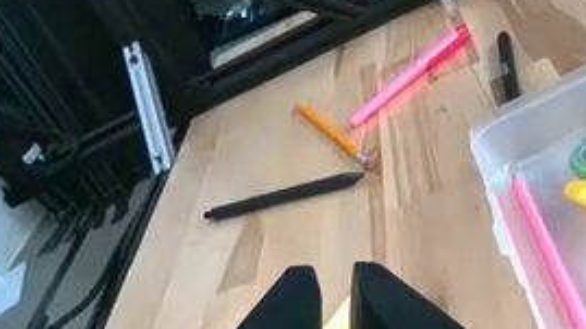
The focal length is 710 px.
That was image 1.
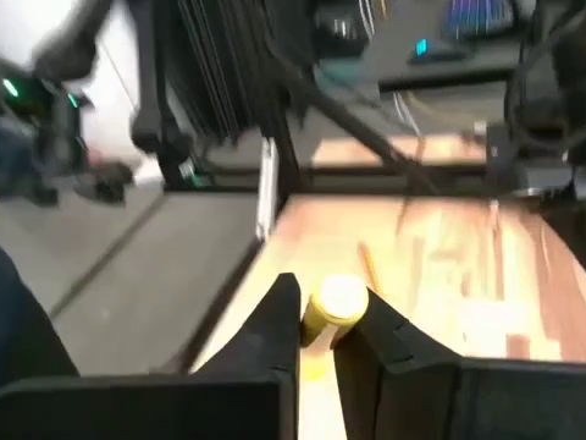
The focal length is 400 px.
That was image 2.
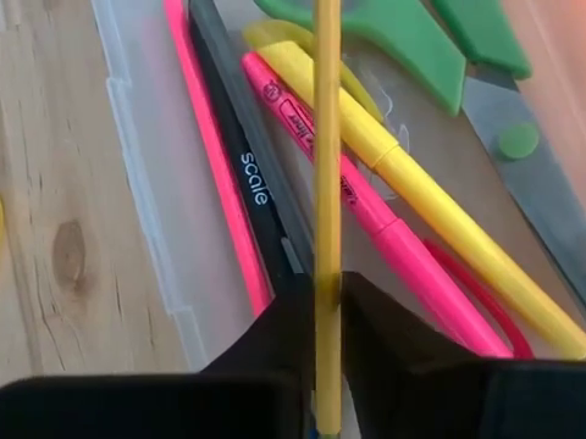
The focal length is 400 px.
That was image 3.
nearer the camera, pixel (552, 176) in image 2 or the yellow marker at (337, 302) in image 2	The yellow marker at (337, 302) in image 2
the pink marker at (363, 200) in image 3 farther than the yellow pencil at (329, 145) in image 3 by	22 mm
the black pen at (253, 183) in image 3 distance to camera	129 mm
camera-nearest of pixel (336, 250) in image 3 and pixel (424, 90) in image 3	Pixel (336, 250) in image 3
